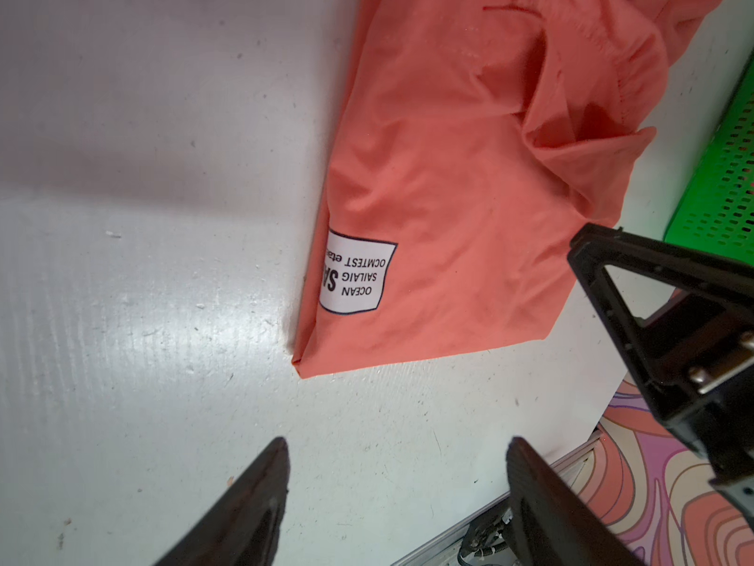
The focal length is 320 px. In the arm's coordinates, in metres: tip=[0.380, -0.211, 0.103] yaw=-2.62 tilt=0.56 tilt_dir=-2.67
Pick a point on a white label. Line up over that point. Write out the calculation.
White label: at (356, 266)
Spot straight below the gripper: (300, 311)
Gap right in the picture ≈ 0.025 m
Gap up in the picture ≈ 0.024 m
Picture right, in the arm's axes = (cos(yaw), sin(yaw)) = (cos(-2.62), sin(-2.62)) = (-0.867, -0.498)
Picture up, in the arm's axes = (-sin(yaw), cos(yaw)) = (0.498, -0.867)
Move = gap right × picture right + gap up × picture up = 0.025 × (-0.867, -0.498) + 0.024 × (0.498, -0.867) = (-0.010, -0.033) m
Target = tip + move = (0.380, -0.211) + (-0.010, -0.033) = (0.370, -0.244) m
Distance to move = √((-0.010)² + (-0.033)²) = 0.034 m
Lined up to begin with (within 0.02 m)? 0.034 ≥ 0.02, so no
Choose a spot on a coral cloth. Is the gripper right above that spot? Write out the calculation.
Coral cloth: at (487, 146)
Spot straight below the gripper: (300, 311)
Gap right in the picture ≈ 0.106 m
Gap up in the picture ≈ 0.068 m
Picture right, in the arm's axes = (cos(yaw), sin(yaw)) = (cos(-2.62), sin(-2.62)) = (-0.867, -0.498)
Picture up, in the arm's axes = (-sin(yaw), cos(yaw)) = (0.498, -0.867)
Move = gap right × picture right + gap up × picture up = 0.106 × (-0.867, -0.498) + 0.068 × (0.498, -0.867) = (-0.058, -0.112) m
Target = tip + move = (0.380, -0.211) + (-0.058, -0.112) = (0.322, -0.323) m
Distance to move = √((-0.058)² + (-0.112)²) = 0.126 m
Lined up (within 0.02 m)? 0.126 ≥ 0.02, so no
